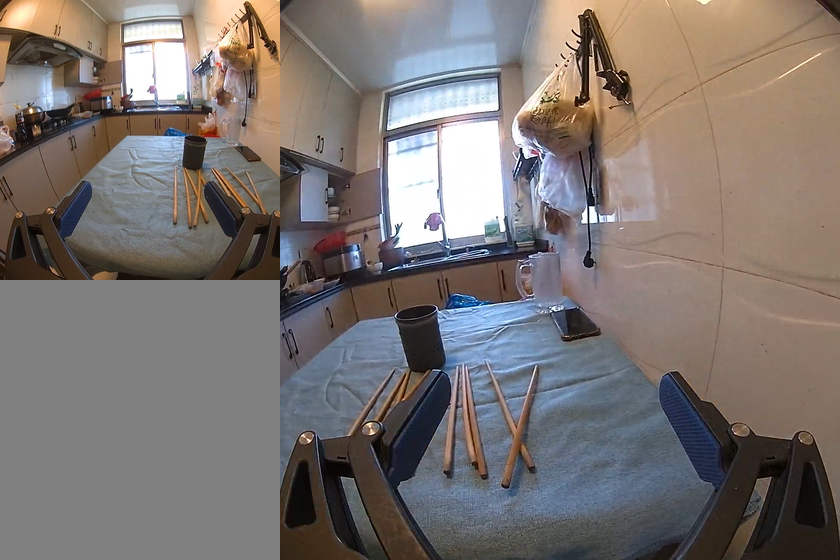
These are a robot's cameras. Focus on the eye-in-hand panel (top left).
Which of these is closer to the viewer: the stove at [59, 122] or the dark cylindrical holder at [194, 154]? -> dark cylindrical holder
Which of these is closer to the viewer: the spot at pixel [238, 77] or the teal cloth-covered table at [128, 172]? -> teal cloth-covered table at [128, 172]
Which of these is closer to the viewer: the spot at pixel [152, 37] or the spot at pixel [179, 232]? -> spot at pixel [179, 232]
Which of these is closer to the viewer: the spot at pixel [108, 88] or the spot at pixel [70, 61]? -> spot at pixel [70, 61]
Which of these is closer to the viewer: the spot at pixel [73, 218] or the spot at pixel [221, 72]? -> spot at pixel [73, 218]
